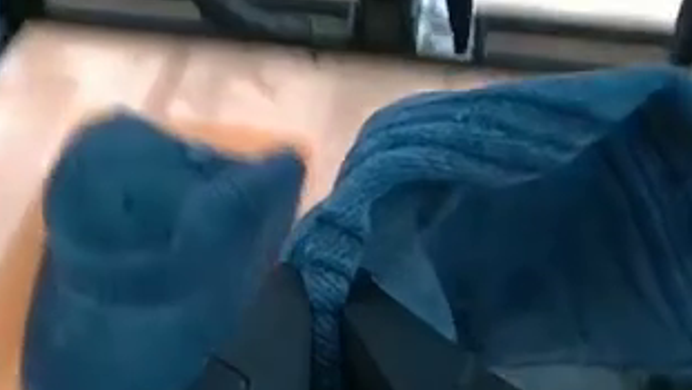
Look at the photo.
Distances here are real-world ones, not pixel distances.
The distance separating the spot at pixel (228, 14) and the spot at pixel (421, 388) is roughly 0.632 m.
Between the spot at pixel (228, 14) and the spot at pixel (421, 388), the nearer to the camera turns out to be the spot at pixel (421, 388).
Between the spot at pixel (239, 7) and the spot at pixel (83, 339), the distance is 0.367 m.
The spot at pixel (372, 346) appears at a camera distance of 0.079 m.
Measured from the camera, the spot at pixel (34, 123) is 0.614 m away.
From the lens, the spot at pixel (205, 246) is about 0.428 m away.
The vector from the spot at pixel (34, 123) to the spot at pixel (372, 346) has a length of 0.610 m.
Of the spot at pixel (83, 339) and the spot at pixel (239, 7), the one with the larger depth is the spot at pixel (239, 7).
